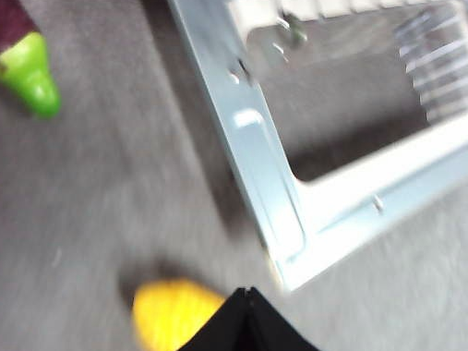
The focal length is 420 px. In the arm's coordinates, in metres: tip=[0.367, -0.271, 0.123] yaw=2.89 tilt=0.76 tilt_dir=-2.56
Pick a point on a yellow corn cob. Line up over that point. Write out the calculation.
Yellow corn cob: pixel (171, 314)
Where the gripper would land: (156, 308)
Gap right in the picture ≈ 0.006 m
Gap up in the picture ≈ -0.003 m
Picture right, in the arm's axes = (cos(yaw), sin(yaw)) = (cos(2.89), sin(2.89)) = (-0.969, 0.249)
Picture up, in the arm's axes = (-sin(yaw), cos(yaw)) = (-0.249, -0.969)
Move = gap right × picture right + gap up × picture up = 0.006 × (-0.969, 0.249) + (-0.003) × (-0.249, -0.969) = (-0.005, 0.004) m
Goal = tip + move = (0.367, -0.271) + (-0.005, 0.004) = (0.362, -0.267) m
Length of the move = √((-0.005)² + 0.004²) = 0.006 m
Lined up to begin with (within 0.02 m)? 0.006 < 0.02, so yes
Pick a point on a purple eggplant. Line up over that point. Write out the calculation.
Purple eggplant: pixel (8, 30)
Where the gripper would land: (156, 308)
Gap right in the picture ≈ -0.066 m
Gap up in the picture ≈ 0.110 m
Picture right, in the arm's axes = (cos(yaw), sin(yaw)) = (cos(2.89), sin(2.89)) = (-0.969, 0.249)
Picture up, in the arm's axes = (-sin(yaw), cos(yaw)) = (-0.249, -0.969)
Move = gap right × picture right + gap up × picture up = -0.066 × (-0.969, 0.249) + 0.110 × (-0.249, -0.969) = (0.037, -0.123) m
Goal = tip + move = (0.367, -0.271) + (0.037, -0.123) = (0.404, -0.394) m
Length of the move = √(0.037² + (-0.123)²) = 0.128 m
Lined up to begin with (within 0.02 m)? 0.128 ≥ 0.02, so no
